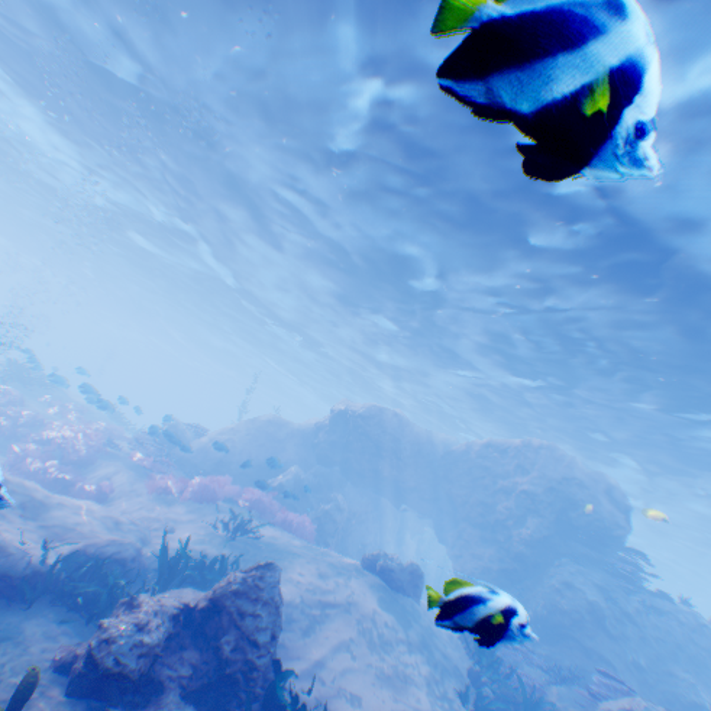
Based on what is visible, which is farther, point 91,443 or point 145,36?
point 91,443

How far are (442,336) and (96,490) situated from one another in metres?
15.6

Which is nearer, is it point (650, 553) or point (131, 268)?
point (131, 268)

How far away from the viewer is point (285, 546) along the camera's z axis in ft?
42.9

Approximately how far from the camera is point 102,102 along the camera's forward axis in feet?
57.6

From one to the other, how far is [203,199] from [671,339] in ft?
61.8

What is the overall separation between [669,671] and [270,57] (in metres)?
22.6

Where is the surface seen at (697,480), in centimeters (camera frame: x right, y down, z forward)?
(1764, 650, 2381)

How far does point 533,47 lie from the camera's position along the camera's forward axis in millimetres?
1200

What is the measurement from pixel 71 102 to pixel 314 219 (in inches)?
416

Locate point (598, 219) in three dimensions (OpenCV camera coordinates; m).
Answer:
(6.20, -3.43, 12.12)

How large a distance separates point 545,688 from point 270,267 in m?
20.4

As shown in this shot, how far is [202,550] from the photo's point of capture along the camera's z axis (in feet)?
38.7

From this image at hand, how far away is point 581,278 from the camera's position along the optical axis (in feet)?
47.1

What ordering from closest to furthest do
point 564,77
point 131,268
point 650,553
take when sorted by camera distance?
point 564,77
point 131,268
point 650,553

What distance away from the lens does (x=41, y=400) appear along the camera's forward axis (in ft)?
80.3

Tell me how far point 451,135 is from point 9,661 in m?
13.1

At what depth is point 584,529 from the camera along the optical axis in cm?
1829

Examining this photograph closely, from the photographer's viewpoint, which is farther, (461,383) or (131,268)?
(131,268)

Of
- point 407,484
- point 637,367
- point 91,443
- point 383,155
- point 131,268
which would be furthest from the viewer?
point 131,268

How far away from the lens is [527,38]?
1.20 m

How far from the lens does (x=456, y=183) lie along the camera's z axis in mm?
13212

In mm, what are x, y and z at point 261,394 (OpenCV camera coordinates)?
(-13201, 5658, 64446)
